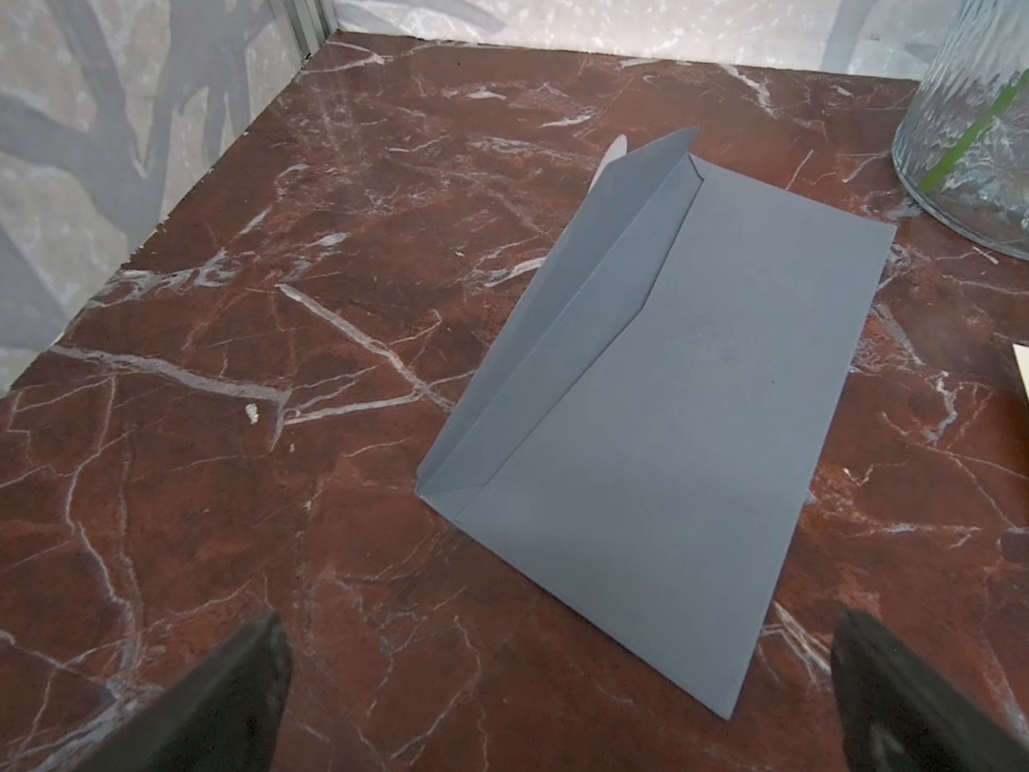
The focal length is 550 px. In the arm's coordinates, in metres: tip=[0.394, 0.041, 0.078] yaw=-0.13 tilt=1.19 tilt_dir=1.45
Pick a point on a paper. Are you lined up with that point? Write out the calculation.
Paper: at (622, 458)
Where the gripper would land if lowered straight down: (559, 713)
Error right in the image ≈ 0.023 m
Error up in the image ≈ 0.071 m
Image right, in the arm's axes = (cos(yaw), sin(yaw)) = (cos(-0.13), sin(-0.13)) = (0.992, -0.130)
Image up, in the arm's axes = (-sin(yaw), cos(yaw)) = (0.130, 0.992)
Move = error right × image right + error up × image up = 0.023 × (0.992, -0.130) + 0.071 × (0.130, 0.992) = (0.032, 0.067) m
Target = tip + move = (0.394, 0.041) + (0.032, 0.067) = (0.426, 0.108) m
Distance to move = √(0.032² + 0.067²) = 0.074 m
Lined up (within 0.02 m)? 0.074 ≥ 0.02, so no
